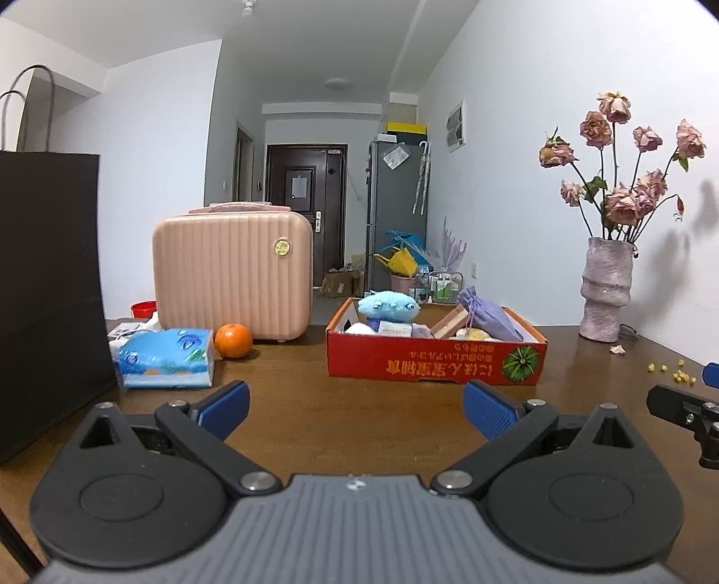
Query: Of pixel (100, 206) and the shallow red cardboard box, which lies nearer to the camera? Tell me briefly.
Result: The nearer one is the shallow red cardboard box.
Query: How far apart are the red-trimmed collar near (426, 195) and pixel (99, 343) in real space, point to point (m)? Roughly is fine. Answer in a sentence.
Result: This image doesn't seem to have a red-trimmed collar in it.
Query: Where in the image do you see the lilac drawstring pouch, and how far from the camera (in m)?
Result: (487, 316), 0.51m
